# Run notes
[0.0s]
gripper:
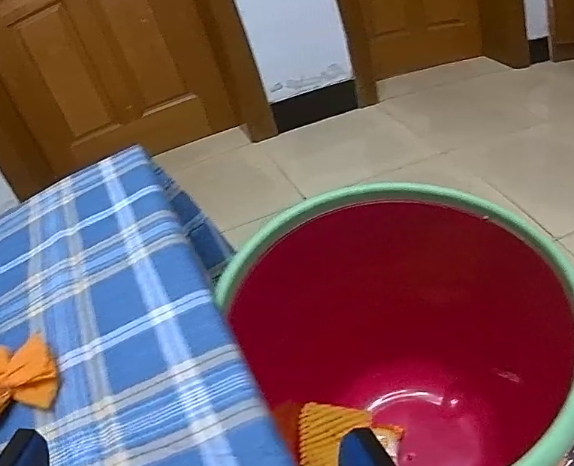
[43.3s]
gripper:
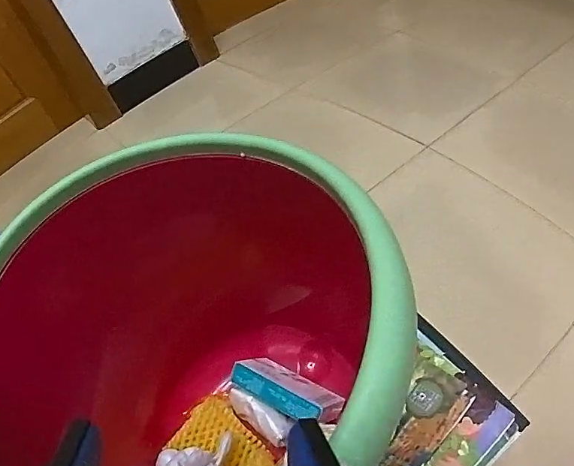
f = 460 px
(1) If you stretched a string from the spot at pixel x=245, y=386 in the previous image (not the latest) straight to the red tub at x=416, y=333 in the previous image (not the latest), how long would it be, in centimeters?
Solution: About 25.8 cm, straight-line.
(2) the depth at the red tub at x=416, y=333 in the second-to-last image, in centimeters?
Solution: Looks like 42.2 cm.
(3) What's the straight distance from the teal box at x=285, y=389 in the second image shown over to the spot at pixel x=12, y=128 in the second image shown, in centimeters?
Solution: Around 161.2 cm, point to point.
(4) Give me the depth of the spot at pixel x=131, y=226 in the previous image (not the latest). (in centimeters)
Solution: Depth: 34.2 cm.
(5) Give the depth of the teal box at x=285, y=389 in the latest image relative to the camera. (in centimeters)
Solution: Its depth is about 35.4 cm.
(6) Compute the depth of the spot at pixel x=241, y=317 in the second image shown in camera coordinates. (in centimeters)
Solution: 37.9 cm.
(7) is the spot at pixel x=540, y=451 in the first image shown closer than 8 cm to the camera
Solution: no
